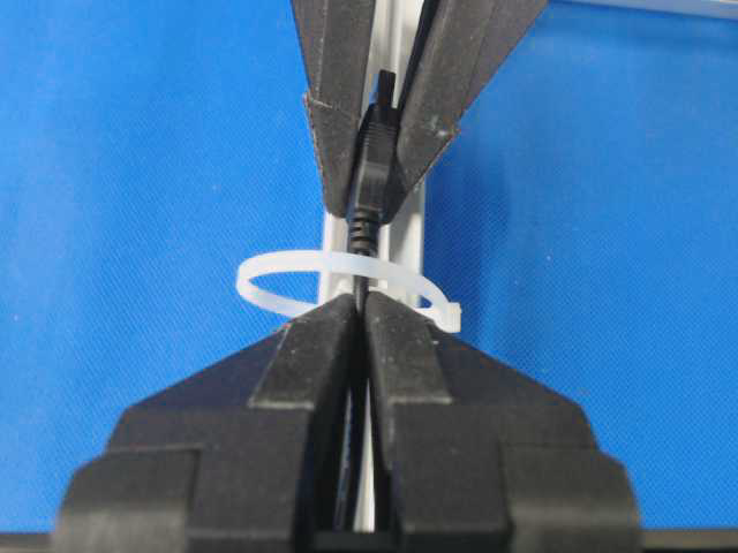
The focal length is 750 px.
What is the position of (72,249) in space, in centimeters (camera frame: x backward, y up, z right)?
(-24.2, 1.2, -9.4)

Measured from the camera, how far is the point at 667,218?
0.26 m

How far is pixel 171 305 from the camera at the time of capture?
0.24 metres

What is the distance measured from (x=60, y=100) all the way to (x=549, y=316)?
18.3 centimetres

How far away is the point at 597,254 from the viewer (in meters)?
0.26

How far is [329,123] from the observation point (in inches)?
6.23

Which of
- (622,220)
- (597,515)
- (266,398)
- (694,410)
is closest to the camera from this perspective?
(597,515)

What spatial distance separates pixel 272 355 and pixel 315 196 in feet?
0.48

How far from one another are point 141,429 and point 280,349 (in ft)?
0.11

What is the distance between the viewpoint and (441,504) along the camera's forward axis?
0.252 ft

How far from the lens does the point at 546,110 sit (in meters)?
0.27

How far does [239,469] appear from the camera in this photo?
8.2cm

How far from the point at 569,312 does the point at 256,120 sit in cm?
12.6

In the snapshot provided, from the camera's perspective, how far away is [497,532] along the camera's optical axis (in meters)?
0.08

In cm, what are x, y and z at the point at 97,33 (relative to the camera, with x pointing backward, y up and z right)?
(-27.1, 9.2, -9.6)

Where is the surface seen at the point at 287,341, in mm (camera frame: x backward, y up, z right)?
(-122, -9, -12)

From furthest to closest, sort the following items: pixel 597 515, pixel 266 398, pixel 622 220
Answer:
pixel 622 220
pixel 266 398
pixel 597 515

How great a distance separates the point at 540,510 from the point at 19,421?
18.9 cm

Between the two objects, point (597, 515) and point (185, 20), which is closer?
point (597, 515)

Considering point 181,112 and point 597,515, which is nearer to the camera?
point 597,515

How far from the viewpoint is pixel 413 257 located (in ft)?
0.72

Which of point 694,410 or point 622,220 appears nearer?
point 694,410

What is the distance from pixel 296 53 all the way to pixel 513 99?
0.266 ft
